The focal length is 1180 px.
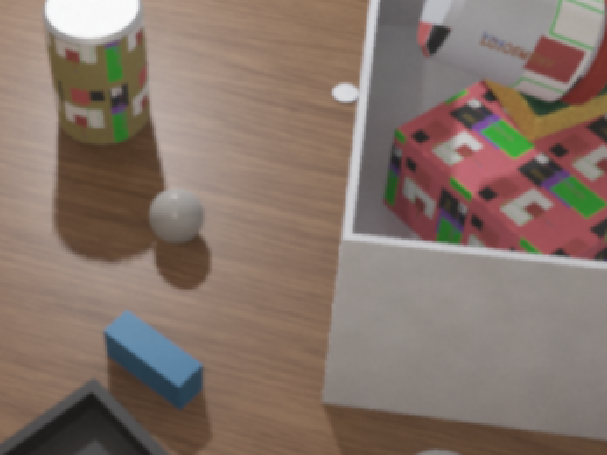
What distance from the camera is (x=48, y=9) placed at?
33.61 inches

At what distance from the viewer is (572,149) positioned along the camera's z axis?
0.826m

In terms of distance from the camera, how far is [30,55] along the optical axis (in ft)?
3.226

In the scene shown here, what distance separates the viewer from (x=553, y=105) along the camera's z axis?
2.644ft

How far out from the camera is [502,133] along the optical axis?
0.833m
